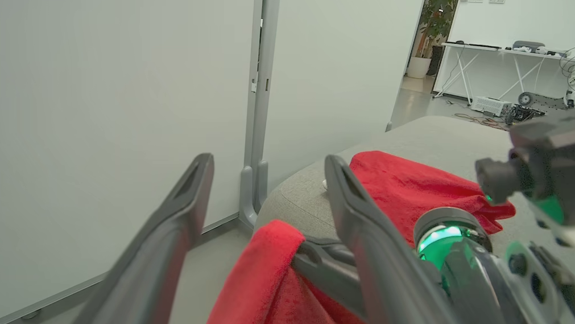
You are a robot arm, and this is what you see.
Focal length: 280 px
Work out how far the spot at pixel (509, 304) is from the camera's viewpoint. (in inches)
4
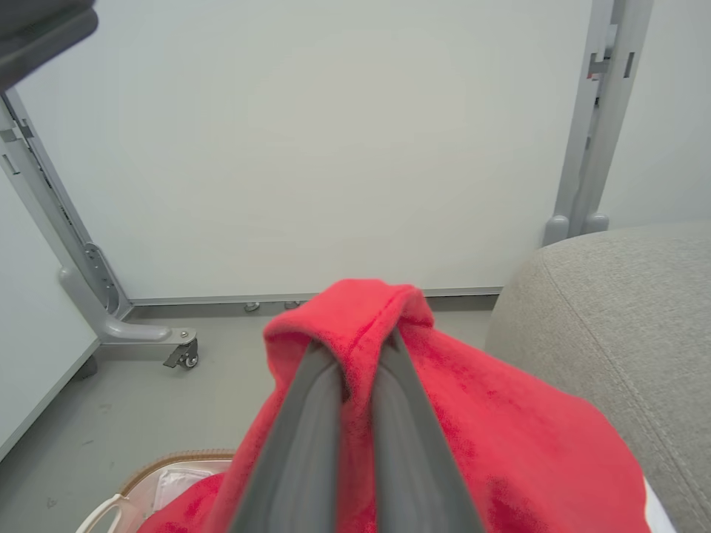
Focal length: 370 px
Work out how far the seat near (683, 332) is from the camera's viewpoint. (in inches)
11
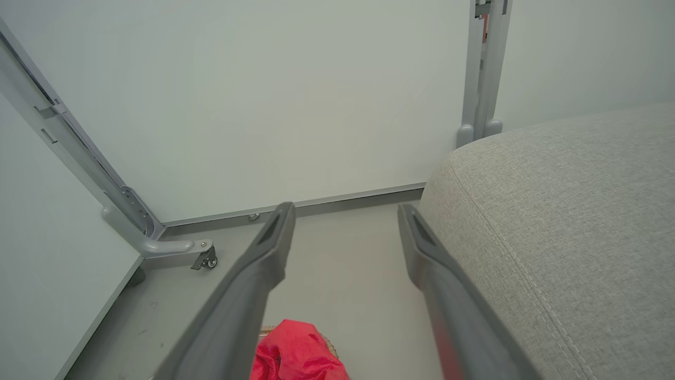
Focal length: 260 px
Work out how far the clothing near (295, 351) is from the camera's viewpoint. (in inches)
13
